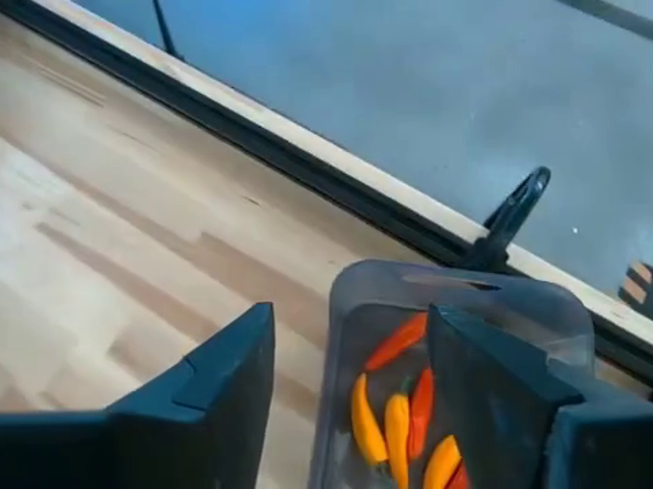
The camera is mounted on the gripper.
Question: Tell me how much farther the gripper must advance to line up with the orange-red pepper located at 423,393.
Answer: approx. 13.9 cm

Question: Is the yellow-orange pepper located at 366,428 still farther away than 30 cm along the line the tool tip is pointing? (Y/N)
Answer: N

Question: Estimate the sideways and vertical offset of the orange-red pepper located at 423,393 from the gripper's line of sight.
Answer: 5.7 cm to the right / 13.6 cm down

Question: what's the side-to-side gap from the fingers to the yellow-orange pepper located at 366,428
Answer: 1.9 cm to the right

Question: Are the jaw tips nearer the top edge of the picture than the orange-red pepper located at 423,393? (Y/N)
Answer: Y

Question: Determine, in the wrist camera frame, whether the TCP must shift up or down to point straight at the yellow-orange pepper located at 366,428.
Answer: down

